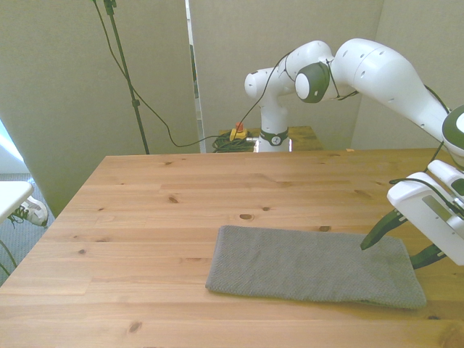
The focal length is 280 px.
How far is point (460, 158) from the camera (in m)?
0.511
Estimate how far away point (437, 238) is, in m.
0.491
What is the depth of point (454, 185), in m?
0.438
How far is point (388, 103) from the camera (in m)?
0.644
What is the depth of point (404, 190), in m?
0.470
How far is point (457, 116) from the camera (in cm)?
48.5
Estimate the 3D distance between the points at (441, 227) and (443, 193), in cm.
7.1
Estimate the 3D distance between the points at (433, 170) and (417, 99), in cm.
23.5
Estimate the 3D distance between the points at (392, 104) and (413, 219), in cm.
28.8
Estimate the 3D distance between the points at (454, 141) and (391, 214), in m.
0.161
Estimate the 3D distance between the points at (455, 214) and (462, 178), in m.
0.073
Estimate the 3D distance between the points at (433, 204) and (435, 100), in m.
0.283
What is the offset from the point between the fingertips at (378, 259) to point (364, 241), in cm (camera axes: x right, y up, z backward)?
-3.1, 3.7, 0.8
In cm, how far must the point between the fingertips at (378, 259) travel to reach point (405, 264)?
5.0
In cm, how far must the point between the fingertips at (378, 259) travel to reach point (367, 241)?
5.2
